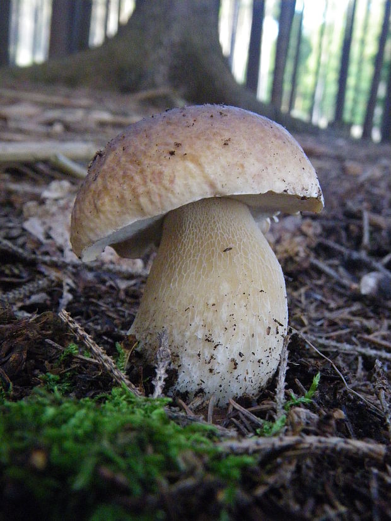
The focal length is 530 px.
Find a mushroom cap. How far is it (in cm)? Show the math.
Pixel: (188, 174)
Edge pixels: (74, 203), (299, 148)
Span in the image = √((299 - 74)² + (203 - 148)²) = 232 px
Actual span ≈ 10.1 cm
Depth = focal length × actual span / span in the image = 530 × 10.1 / 232 = 23.1 cm
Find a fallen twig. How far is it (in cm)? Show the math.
Pixel: (307, 446)
Edge pixels: (219, 443), (386, 448)
Span in the image = √((386 - 219)² + (448 - 443)²) = 167 px
Actual span ≈ 5.7 cm
Depth = focal length × actual span / span in the image = 530 × 5.7 / 167 = 18.1 cm
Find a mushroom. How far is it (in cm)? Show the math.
Pixel: (202, 238)
Edge pixels: (179, 109), (227, 399)
Span in the image = √((227 - 179)² + (399 - 109)²) = 294 px
Actual span ≈ 13.6 cm
Depth = focal length × actual span / span in the image = 530 × 13.6 / 294 = 24.5 cm
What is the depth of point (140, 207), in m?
0.223
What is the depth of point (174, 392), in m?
0.243
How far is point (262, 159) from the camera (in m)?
0.226
